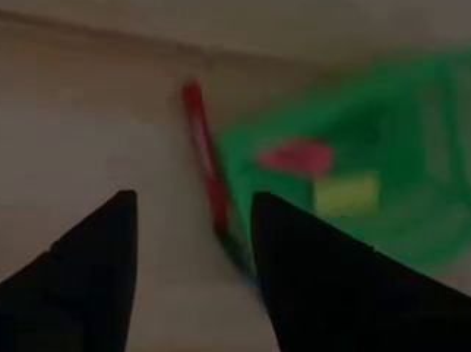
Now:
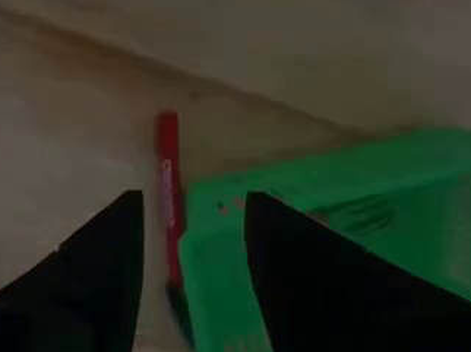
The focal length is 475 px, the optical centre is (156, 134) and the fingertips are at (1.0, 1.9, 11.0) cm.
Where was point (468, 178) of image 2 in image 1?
[423, 90]
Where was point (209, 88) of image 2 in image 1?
[220, 56]
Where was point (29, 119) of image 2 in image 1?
[85, 107]
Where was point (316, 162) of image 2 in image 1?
[311, 98]
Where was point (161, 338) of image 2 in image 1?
[216, 272]
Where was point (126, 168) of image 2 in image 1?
[165, 134]
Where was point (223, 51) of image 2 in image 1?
[224, 24]
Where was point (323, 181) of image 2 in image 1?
[321, 107]
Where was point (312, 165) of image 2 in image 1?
[309, 100]
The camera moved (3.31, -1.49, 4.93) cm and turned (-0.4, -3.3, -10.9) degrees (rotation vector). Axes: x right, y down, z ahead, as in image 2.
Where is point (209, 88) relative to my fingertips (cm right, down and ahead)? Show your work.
Match in image 1: (220, 56)
Lens distortion: small
Corrected for the turn = (220, 56) rotated by (0.4, 3.3, 10.9) degrees = (262, 68)
Shift in x = 262 − 209 = 53 px
Pixels from centre = 262 − 156 = 106 px
Depth = (focal length × move right − pixels from centre × move ahead) ÷ shift = (475 × 3.31 − 106 × 4.93) ÷ 53 = (1572.25 − 522.58) ÷ 53 = 1049.67 ÷ 53 = 19.8 cm
Right of the camera = (x − centre x) × depth ÷ focal length = (209 − 156) × 19.8 ÷ 475 = 2.2 cm
Down from the camera = (y − centre y) × depth ÷ focal length = (88 − 134) × 19.8 ÷ 475 = -1.9 cm
From the fingertips = (right, down, depth) − fingertips = (2.2, -1.9, 19.8) − (1.0, 1.9, 11.0) = (1.2, -3.8, 8.8) cm
Would the fingertips close on that exact spot? no
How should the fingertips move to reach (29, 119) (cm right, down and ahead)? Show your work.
Match in image 1: (85, 107)
Lens distortion: small
Corrected for the turn = (85, 107) rotated by (0.4, 3.3, 10.9) degrees = (119, 94)
Shift in x = 119 − 29 = 90 px
Pixels from centre = 119 − 156 = -37 px
Depth = (focal length × move right − pixels from centre × move ahead) ÷ shift = (475 × 3.31 − (-37) × 4.93) ÷ 90 = (1572.25 − (-182.41)) ÷ 90 = 1754.66 ÷ 90 = 19.5 cm
Right of the camera = (x − centre x) × depth ÷ focal length = (29 − 156) × 19.5 ÷ 475 = -5.2 cm
Down from the camera = (y − centre y) × depth ÷ focal length = (119 − 134) × 19.5 ÷ 475 = -0.6 cm
From the fingertips = (right, down, depth) − fingertips = (-5.2, -0.6, 19.5) − (1.0, 1.9, 11.0) = (-6.2, -2.5, 8.5) cm
Would the fingertips close on that exact spot? no
